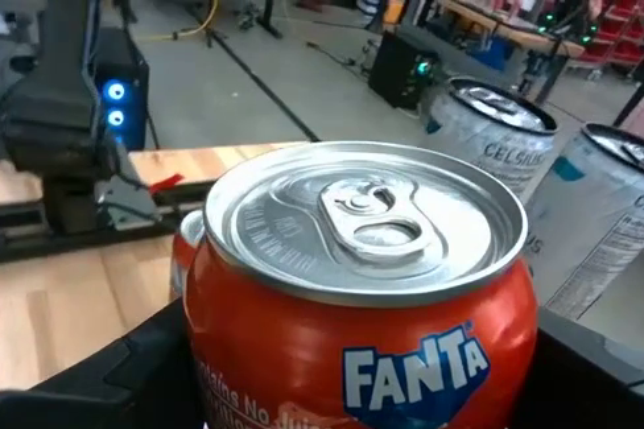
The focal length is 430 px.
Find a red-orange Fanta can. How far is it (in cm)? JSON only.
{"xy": [362, 330], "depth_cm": 6.3}
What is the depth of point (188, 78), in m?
2.81
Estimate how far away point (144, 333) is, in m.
0.08
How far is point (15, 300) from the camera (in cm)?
39.3
